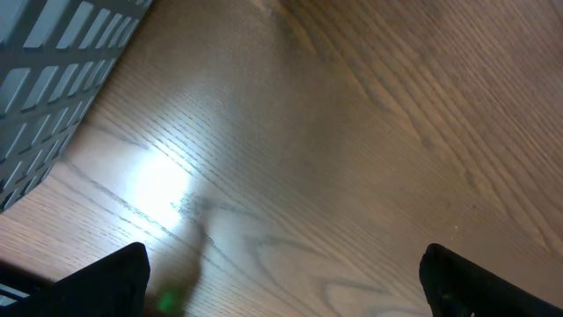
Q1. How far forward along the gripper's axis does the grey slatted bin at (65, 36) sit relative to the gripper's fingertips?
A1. 9.2 cm

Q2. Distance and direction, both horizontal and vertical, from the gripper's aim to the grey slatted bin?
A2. left 11.5 cm; up 6.5 cm

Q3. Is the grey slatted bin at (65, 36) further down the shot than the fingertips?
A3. no

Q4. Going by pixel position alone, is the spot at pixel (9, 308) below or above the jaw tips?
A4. below

